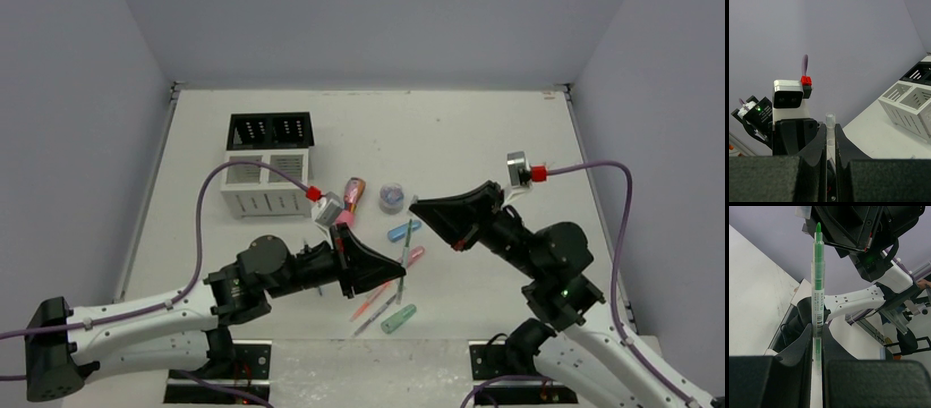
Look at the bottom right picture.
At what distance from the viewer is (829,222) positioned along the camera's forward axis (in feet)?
0.412

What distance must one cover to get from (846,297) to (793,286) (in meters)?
0.279

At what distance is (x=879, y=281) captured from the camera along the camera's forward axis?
39.5 cm

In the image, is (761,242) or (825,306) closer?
(825,306)

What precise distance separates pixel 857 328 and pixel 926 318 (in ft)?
5.930

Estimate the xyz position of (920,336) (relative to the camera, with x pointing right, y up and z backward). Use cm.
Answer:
(114.8, -37.6, -209.3)

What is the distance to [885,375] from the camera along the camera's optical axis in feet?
0.108

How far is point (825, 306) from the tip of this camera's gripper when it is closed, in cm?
28.9

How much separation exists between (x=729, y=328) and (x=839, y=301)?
285 millimetres

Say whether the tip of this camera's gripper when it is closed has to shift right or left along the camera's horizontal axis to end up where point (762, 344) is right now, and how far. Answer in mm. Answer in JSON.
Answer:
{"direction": "left", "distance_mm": 164}

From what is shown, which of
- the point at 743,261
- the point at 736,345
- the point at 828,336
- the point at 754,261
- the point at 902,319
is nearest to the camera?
the point at 828,336

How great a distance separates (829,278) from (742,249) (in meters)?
0.349

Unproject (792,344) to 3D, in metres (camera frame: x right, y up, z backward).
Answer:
(-0.023, -0.023, -0.099)

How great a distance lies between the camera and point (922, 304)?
0.758 m

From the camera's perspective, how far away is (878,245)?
0.275 m

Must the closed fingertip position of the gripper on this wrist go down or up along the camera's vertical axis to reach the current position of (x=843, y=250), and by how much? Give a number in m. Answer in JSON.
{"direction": "up", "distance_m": 0.118}

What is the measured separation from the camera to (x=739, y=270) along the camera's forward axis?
19.93 inches

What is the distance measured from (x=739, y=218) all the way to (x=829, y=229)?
65.0 centimetres

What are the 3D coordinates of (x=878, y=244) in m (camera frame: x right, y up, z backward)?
(0.081, 0.104, -0.274)

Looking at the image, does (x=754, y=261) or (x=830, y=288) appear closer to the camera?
(x=754, y=261)

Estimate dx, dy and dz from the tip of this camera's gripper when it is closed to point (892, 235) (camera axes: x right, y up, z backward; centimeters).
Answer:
(10.9, 13.7, -11.0)

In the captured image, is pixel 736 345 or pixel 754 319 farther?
pixel 754 319

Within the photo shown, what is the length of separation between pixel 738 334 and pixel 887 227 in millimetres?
388

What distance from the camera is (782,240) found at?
2.125ft

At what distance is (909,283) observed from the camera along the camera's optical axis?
0.445m

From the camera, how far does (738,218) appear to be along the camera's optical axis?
0.612 m

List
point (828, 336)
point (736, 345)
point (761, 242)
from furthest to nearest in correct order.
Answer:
point (761, 242) > point (736, 345) > point (828, 336)
